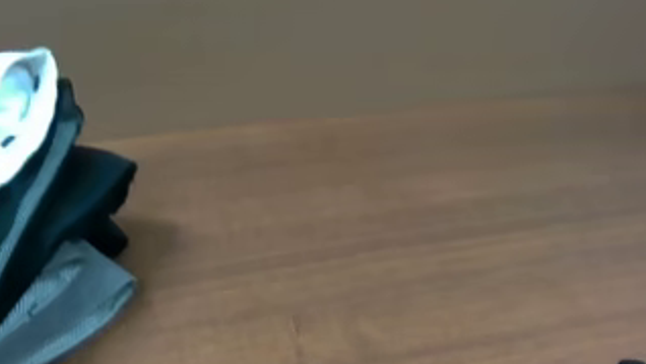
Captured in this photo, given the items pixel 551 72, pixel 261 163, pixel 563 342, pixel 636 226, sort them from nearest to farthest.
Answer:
pixel 563 342, pixel 636 226, pixel 261 163, pixel 551 72

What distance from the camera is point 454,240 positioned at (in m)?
0.461

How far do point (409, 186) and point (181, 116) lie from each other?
0.224 meters

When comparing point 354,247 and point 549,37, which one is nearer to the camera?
point 354,247

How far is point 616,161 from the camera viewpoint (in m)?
0.571

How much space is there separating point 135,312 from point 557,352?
0.241 metres

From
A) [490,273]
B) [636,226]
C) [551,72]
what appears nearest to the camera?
[490,273]

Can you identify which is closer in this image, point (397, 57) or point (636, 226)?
point (636, 226)

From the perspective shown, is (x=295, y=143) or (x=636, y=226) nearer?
(x=636, y=226)

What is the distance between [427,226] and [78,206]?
0.785ft

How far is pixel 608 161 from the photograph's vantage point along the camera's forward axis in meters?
0.570

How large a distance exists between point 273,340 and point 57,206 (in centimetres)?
14.1

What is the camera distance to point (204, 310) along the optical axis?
1.288 ft

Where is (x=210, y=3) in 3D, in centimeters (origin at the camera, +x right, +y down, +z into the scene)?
(-9.8, -15.5, 56.5)

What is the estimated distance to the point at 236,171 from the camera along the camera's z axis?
1.794 ft

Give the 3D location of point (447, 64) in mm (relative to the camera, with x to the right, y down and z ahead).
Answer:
(122, -116, 653)

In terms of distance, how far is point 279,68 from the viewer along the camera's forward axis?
1.997 feet

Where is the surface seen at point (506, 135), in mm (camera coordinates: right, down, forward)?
(168, -43, 614)

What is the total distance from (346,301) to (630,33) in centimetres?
47.3

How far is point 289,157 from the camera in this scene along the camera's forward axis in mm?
571

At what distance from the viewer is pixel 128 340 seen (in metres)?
0.368

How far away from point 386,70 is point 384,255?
25.0 centimetres

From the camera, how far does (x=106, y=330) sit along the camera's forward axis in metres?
0.374
